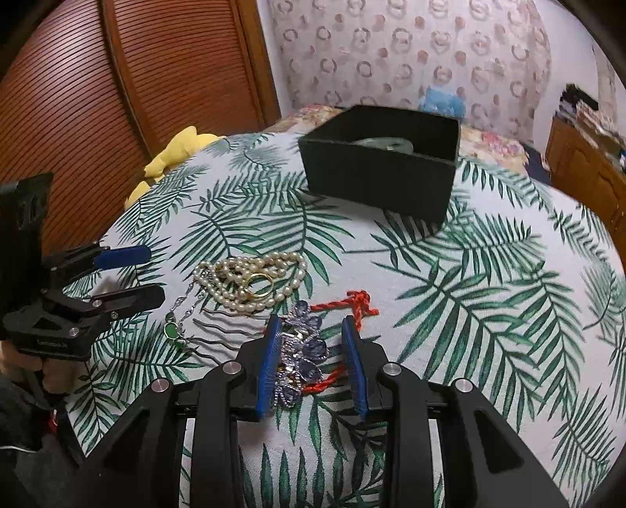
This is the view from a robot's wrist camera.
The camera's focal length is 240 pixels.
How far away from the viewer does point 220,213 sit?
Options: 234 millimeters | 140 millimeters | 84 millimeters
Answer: 234 millimeters
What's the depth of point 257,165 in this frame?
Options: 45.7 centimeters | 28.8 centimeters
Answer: 28.8 centimeters
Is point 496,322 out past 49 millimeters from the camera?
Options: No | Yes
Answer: Yes
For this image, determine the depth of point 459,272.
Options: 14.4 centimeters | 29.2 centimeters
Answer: 14.4 centimeters
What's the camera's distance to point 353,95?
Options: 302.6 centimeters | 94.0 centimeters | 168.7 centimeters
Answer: 168.7 centimeters
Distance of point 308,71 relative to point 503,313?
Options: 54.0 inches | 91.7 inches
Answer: 91.7 inches
